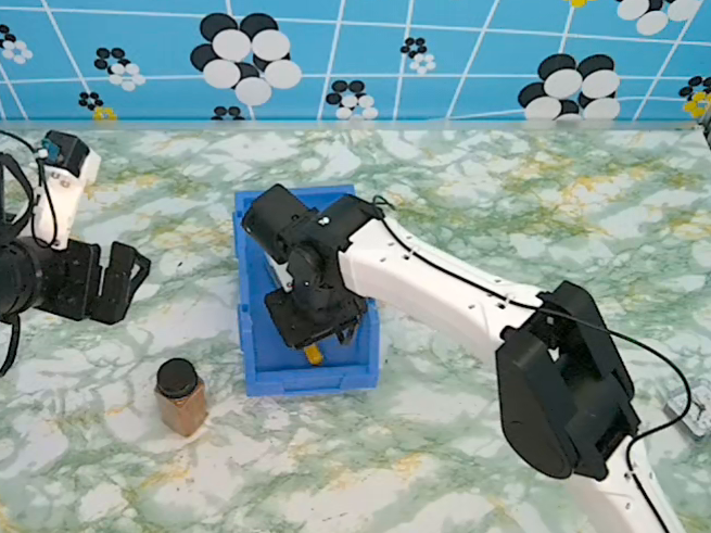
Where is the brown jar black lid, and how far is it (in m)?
(181, 392), 0.849 m
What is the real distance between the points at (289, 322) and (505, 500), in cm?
30.4
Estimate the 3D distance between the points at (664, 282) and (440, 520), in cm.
44.5
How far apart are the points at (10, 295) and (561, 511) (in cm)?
63.1
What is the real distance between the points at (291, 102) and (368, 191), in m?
0.199
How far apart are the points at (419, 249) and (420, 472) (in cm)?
33.9
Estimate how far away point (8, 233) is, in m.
0.671
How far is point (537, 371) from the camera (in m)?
0.571
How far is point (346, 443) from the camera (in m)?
0.914
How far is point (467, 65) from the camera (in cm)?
119.0
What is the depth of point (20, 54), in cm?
117.2
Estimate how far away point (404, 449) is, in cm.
90.4
